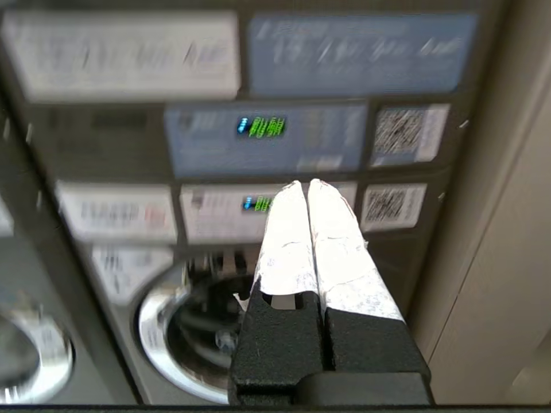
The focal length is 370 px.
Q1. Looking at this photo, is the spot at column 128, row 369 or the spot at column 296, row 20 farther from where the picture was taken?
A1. The spot at column 128, row 369.

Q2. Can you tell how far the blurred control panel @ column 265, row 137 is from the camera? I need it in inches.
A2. Roughly 21.1 in.

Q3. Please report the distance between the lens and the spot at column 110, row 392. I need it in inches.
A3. Roughly 39.3 in.

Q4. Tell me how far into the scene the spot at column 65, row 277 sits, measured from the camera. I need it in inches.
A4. Roughly 29.8 in.

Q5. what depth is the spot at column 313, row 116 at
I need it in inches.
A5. Roughly 20.6 in.

